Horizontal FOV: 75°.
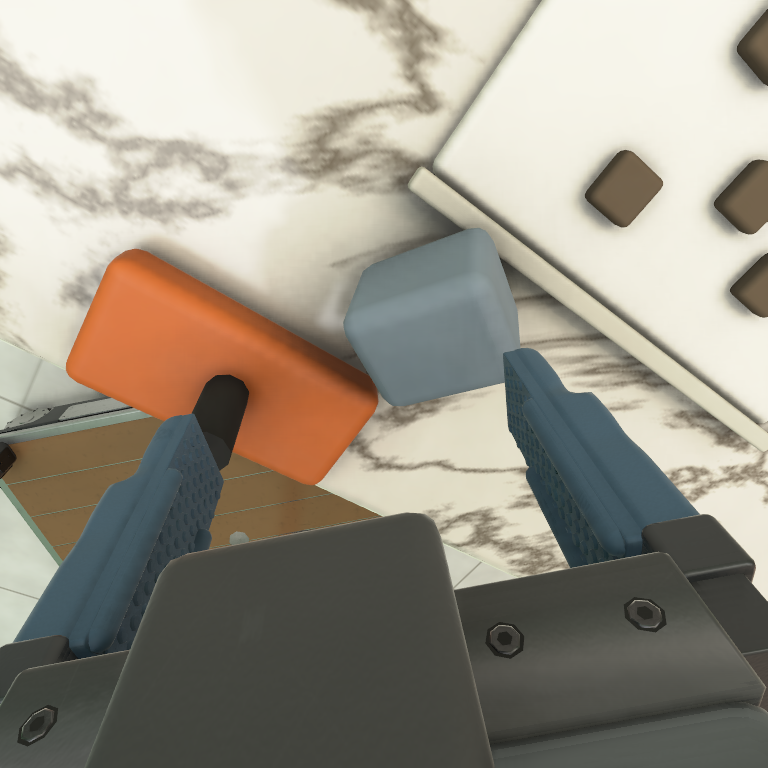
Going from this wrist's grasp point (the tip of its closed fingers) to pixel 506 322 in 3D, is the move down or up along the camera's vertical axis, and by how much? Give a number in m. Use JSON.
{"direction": "up", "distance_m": 0.034}

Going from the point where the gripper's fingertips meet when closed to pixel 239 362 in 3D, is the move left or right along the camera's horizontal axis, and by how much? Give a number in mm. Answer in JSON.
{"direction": "left", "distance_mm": 54}

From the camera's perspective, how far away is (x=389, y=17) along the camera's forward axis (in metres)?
0.184

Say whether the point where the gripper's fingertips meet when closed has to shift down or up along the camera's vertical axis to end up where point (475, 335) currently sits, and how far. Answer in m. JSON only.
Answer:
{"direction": "up", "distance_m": 0.029}

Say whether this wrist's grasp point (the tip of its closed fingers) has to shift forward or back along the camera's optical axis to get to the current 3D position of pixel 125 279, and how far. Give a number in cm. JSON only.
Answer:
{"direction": "forward", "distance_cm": 3.9}

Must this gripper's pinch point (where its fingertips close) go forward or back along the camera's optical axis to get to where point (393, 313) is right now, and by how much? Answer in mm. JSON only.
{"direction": "forward", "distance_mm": 23}

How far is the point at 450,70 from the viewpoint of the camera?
0.635 feet

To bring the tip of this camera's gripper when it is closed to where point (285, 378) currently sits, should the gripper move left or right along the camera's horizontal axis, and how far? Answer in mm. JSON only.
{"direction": "left", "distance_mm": 35}

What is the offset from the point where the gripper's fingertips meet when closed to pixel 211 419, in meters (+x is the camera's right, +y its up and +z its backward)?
(-0.057, -0.002, -0.031)

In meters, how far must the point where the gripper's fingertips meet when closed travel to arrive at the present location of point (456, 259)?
0.071

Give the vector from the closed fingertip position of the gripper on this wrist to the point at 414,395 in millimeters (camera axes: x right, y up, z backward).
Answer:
(21, 7, -45)

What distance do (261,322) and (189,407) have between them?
0.167ft

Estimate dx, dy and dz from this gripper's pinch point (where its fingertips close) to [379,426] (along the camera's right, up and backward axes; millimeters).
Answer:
(6, -12, -116)

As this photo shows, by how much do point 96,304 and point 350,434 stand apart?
12.2 centimetres

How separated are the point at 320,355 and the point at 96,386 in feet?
0.323

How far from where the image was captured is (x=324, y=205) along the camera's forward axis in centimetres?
21.5

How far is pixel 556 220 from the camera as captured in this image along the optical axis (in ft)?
0.706

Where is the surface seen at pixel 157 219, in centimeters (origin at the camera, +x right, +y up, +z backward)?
(-9.6, 7.0, -21.2)

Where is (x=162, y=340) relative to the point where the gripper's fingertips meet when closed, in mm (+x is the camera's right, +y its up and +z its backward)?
(-84, 30, -52)

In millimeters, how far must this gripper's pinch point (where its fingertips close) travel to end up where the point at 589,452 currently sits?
75
